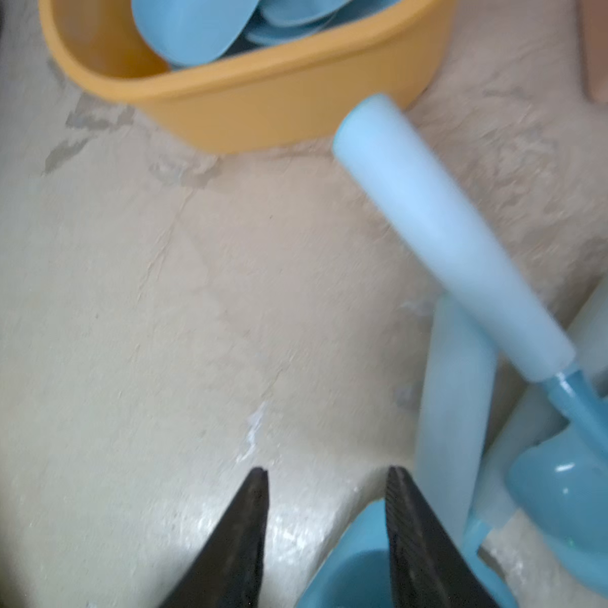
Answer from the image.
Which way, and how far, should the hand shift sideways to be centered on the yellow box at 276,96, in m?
0.020 m to the left
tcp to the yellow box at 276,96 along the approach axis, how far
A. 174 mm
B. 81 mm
B.
